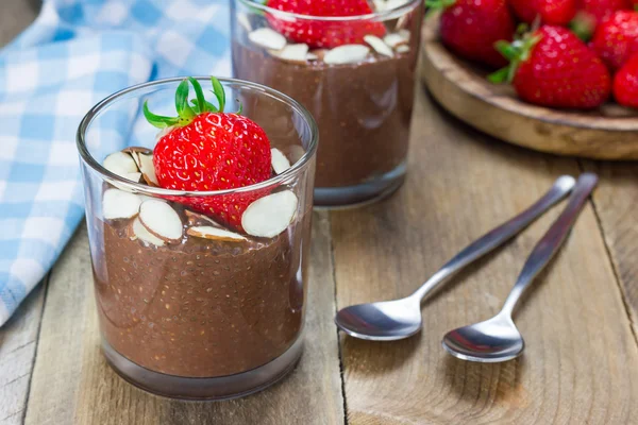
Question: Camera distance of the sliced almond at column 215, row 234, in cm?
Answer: ~42.6 centimetres

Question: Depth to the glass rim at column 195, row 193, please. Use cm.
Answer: ~41.5 centimetres

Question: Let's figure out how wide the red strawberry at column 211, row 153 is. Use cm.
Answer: ~3.7 centimetres

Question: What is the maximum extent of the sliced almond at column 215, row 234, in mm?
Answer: ~19 millimetres

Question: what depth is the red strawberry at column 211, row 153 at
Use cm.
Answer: ~43.6 centimetres

